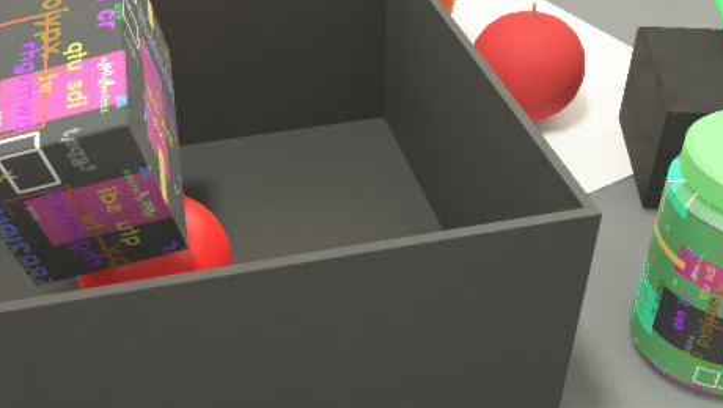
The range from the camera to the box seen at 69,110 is 13 in.
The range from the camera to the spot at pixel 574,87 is 22 in.
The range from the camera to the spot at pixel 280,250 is 19 in.
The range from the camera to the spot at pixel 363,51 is 22 in.
